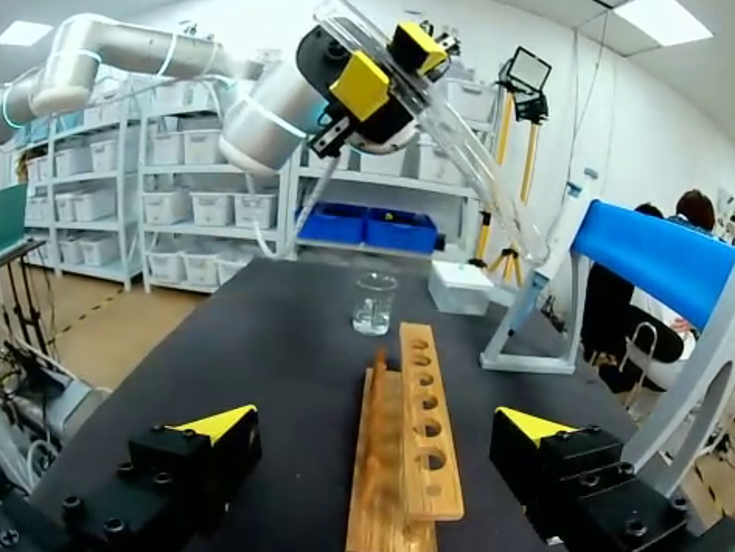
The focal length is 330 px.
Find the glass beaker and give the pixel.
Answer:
(376, 302)

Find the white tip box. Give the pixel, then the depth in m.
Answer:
[463, 286], 0.597 m

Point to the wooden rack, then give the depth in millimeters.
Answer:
(411, 448), 196 millimeters

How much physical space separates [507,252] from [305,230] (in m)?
1.280

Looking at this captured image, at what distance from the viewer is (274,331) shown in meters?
0.485

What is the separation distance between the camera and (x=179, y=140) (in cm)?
185.3

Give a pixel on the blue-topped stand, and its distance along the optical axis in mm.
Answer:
(659, 260), 194 mm

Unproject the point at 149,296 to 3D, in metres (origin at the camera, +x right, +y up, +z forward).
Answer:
(-1.675, -0.127, 2.123)

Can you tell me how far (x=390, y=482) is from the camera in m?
0.237

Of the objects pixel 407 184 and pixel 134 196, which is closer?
pixel 407 184

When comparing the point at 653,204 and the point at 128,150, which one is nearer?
the point at 128,150

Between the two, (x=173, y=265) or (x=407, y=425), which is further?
(x=173, y=265)

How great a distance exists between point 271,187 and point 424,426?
2410 millimetres

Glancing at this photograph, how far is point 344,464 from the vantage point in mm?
268

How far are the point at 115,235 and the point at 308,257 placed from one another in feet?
6.249

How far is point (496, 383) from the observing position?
16.16 inches

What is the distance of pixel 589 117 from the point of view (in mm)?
2048

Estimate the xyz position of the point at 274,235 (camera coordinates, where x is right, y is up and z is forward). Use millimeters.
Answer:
(-591, 261, 2020)

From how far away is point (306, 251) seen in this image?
230.8 cm

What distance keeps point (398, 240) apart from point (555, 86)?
187.4 cm

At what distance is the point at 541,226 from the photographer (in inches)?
93.32
